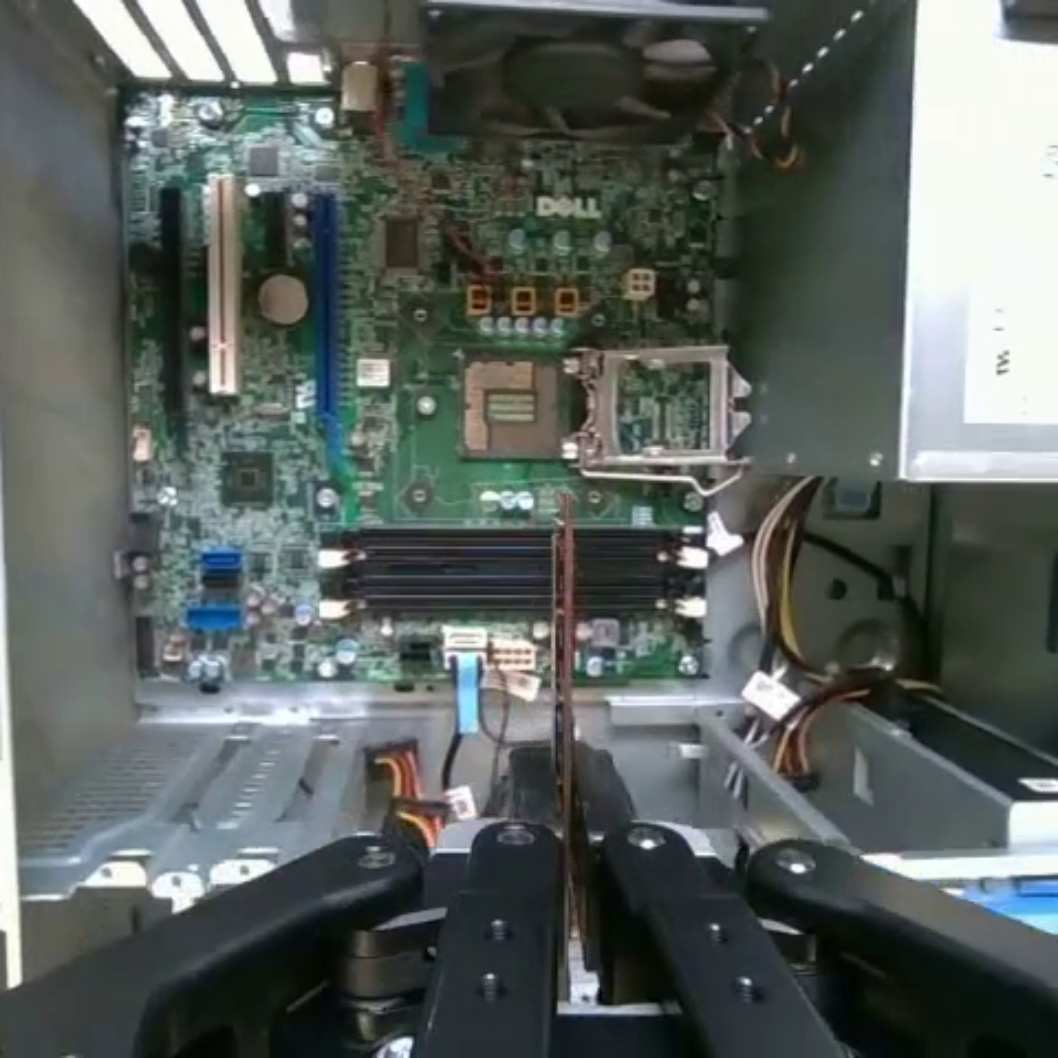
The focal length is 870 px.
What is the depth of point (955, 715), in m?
0.33
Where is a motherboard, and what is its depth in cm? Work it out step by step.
Pixel: (406, 340)
Edges: (132, 390), (731, 393)
Size in the image = √((731 − 132)² + (393 − 390)²) = 599 px
True size ≈ 24.4 cm
Distance from the camera = focal length × true size ÷ size in the image = 870 × 24.4 ÷ 599 = 35.4 cm
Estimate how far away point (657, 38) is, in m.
0.24
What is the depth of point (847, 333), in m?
0.27
